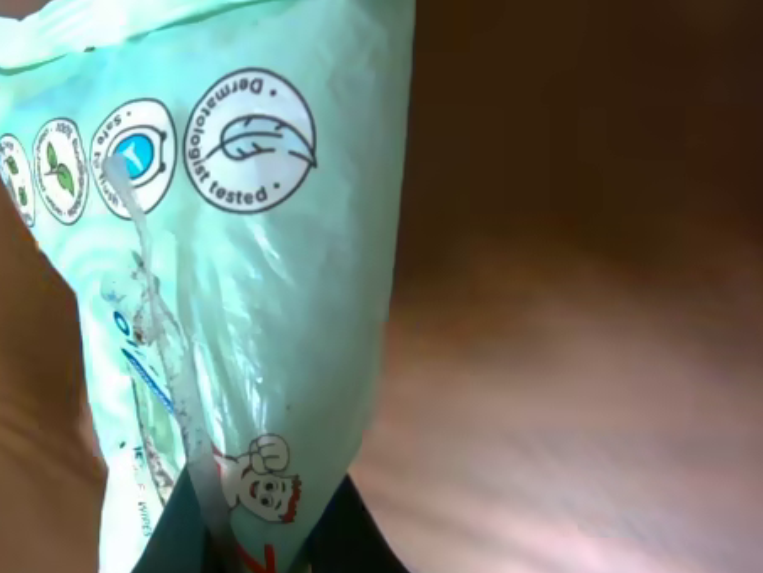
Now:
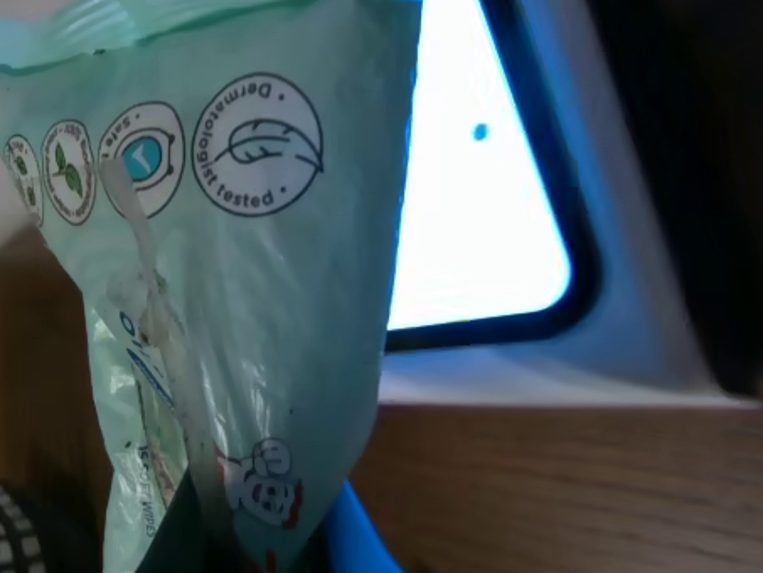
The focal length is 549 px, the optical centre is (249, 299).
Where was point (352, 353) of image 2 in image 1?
moved
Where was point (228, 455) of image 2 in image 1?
moved
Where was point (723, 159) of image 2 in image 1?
out of view
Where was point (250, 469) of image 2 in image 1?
moved
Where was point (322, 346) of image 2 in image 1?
moved
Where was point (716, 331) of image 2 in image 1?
out of view
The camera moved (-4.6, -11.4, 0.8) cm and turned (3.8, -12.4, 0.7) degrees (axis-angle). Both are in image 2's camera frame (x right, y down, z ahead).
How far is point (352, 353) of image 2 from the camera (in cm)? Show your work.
In image 1: it moved, so can't triangulate
Depth ≈ 6.9 cm
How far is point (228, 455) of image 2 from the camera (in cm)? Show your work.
In image 1: it moved, so can't triangulate
Depth ≈ 6.9 cm
